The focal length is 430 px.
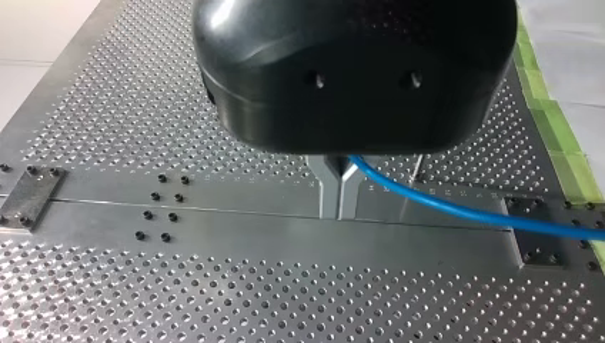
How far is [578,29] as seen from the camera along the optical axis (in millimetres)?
869

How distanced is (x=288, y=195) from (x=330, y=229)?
7.4 cm

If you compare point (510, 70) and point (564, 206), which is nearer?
point (564, 206)

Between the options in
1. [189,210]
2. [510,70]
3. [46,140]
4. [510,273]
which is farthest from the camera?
[510,70]

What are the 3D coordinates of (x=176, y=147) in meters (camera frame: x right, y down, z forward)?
(-0.185, -0.052, 0.613)

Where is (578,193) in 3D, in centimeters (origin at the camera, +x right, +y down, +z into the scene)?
(35.8, 1.1, 57.5)

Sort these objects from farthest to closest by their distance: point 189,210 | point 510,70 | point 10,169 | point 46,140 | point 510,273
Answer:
1. point 510,70
2. point 46,140
3. point 10,169
4. point 189,210
5. point 510,273

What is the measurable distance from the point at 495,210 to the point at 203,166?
1.271 ft

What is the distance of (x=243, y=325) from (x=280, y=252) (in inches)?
3.64

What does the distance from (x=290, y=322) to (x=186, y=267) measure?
5.28 inches

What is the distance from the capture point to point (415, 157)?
2.007 ft

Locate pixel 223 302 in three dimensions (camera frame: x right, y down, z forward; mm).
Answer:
(-90, 125, 464)

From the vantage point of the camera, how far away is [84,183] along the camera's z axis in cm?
56.6

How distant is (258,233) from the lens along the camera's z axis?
1.711 feet

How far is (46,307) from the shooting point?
0.46 meters

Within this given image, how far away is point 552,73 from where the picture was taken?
0.76 m

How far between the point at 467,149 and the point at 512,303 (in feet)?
0.78

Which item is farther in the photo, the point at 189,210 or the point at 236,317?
the point at 189,210

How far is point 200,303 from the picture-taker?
0.46m

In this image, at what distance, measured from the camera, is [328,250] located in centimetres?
50.8

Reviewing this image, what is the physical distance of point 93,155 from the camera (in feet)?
1.97

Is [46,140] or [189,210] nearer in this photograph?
[189,210]

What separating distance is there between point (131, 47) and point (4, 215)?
1.239 feet
